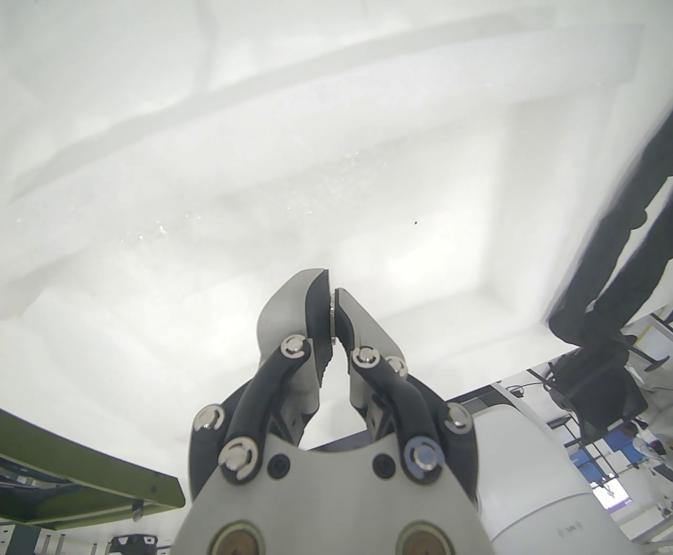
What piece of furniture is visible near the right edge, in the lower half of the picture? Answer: A black office chair.
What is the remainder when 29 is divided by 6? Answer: The remainder is 5.
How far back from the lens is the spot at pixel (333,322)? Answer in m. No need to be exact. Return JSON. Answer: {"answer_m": 0.12}
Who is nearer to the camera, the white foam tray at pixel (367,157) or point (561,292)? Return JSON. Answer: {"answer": "white foam tray at pixel (367,157)"}
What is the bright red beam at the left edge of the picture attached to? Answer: The beam is green, not red; its attachment is unclear.
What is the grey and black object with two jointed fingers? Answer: It is a robotic gripper.
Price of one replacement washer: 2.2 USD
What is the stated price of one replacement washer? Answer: 2.2 USD
